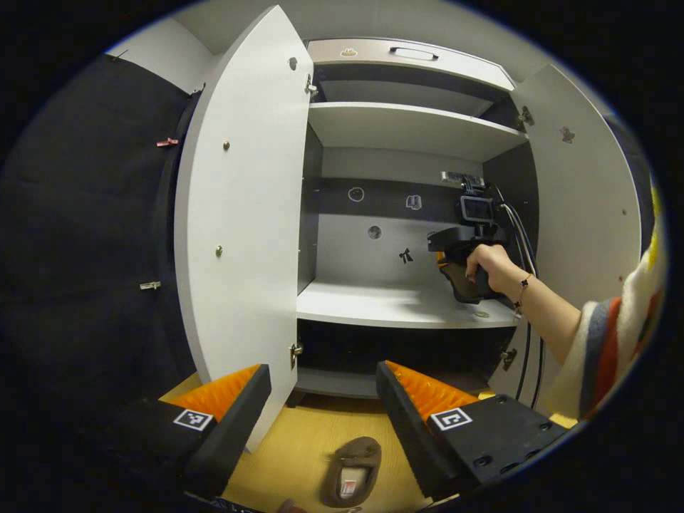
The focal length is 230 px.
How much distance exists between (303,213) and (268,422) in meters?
0.463

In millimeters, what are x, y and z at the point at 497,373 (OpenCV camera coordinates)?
(363, 296, 362)

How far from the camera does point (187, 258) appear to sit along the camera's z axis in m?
0.138

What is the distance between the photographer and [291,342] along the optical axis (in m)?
0.386

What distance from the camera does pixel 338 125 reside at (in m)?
0.474

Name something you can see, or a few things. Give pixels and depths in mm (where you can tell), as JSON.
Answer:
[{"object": "wood floor", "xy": [303, 442]}, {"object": "cabinet", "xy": [410, 128], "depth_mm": 451}, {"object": "striped sleeve", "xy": [609, 342]}]

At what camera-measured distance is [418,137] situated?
501 millimetres

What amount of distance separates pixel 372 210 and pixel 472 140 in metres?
0.370

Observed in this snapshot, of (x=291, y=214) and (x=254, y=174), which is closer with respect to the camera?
(x=254, y=174)

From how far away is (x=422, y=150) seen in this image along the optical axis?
0.587 m

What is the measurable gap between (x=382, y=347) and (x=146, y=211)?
1.044m

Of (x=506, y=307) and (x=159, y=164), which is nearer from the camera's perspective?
(x=506, y=307)

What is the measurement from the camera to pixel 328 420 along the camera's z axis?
1.369ft

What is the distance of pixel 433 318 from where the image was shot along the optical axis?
0.404 m

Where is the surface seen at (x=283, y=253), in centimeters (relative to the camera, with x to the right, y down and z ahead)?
(-8.7, -0.6, 33.4)

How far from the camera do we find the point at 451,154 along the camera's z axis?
0.574m

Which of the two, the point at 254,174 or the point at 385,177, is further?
the point at 385,177

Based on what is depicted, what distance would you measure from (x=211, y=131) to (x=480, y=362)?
28.69 inches
